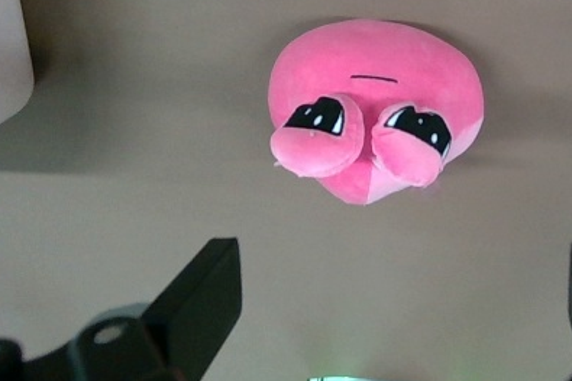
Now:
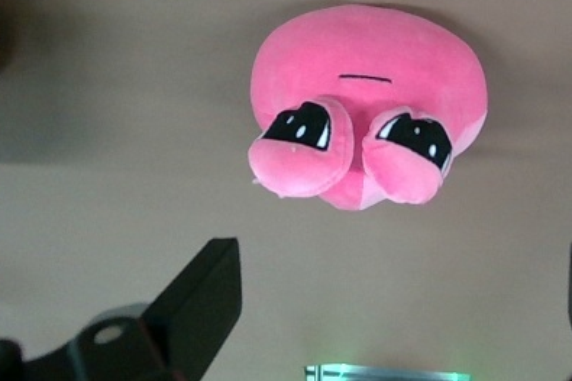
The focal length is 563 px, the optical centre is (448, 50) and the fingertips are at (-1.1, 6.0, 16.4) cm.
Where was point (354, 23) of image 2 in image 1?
[364, 33]
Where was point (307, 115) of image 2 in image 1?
[323, 107]
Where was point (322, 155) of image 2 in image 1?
[337, 140]
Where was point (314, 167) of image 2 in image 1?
[330, 149]
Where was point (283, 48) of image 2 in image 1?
[299, 55]
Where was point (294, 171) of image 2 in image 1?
[312, 153]
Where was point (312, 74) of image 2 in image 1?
[326, 75]
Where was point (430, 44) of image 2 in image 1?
[432, 52]
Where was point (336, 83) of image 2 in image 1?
[348, 82]
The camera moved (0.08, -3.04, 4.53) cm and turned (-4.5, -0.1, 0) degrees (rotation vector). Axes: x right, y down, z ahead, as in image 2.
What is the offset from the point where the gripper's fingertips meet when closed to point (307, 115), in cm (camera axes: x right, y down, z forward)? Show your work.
In image 1: (323, 107)
Lens distortion: small
With the camera's turn undone = (323, 107) rotated by (4.5, 0.1, 0) degrees = (325, 63)
Parallax in y = 63 − 115 = -52 px
Pixels from centre = 63 − 50 = 13 px
Depth = (focal length × move down − pixels from centre × move ahead) ÷ parallax = (563 × (-3.04) − 13 × 4.53) ÷ (-52) = (-1711.52 − 58.89) ÷ (-52) = -1770.41 ÷ (-52) = 34.0 cm
Right of the camera = (x − centre x) × depth ÷ focal length = (307 − 448) × 34.0 ÷ 563 = -8.5 cm
Down from the camera = (y − centre y) × depth ÷ focal length = (115 − 50) × 34.0 ÷ 563 = 3.9 cm
From the fingertips = (right, down, depth) − fingertips = (-8.5, 3.9, 34.0) − (-1.1, 6.0, 16.4) = (-7.4, -2.1, 17.6) cm
Between the fingers? no
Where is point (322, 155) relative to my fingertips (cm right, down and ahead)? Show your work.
In image 1: (337, 140)
Lens distortion: small
With the camera's turn undone = (337, 140) rotated by (4.5, 0.1, 0) degrees = (339, 95)
Parallax in y = 95 − 155 = -60 px
Pixels from centre = 95 − 50 = 45 px
Depth = (focal length × move down − pixels from centre × move ahead) ÷ parallax = (563 × (-3.04) − 45 × 4.53) ÷ (-60) = (-1711.52 − 203.85) ÷ (-60) = -1915.37 ÷ (-60) = 31.9 cm
Right of the camera = (x − centre x) × depth ÷ focal length = (322 − 448) × 31.9 ÷ 563 = -7.1 cm
Down from the camera = (y − centre y) × depth ÷ focal length = (155 − 50) × 31.9 ÷ 563 = 5.9 cm
From the fingertips = (right, down, depth) − fingertips = (-7.1, 5.9, 31.9) − (-1.1, 6.0, 16.4) = (-6.0, -0.1, 15.5) cm
Between the fingers? no
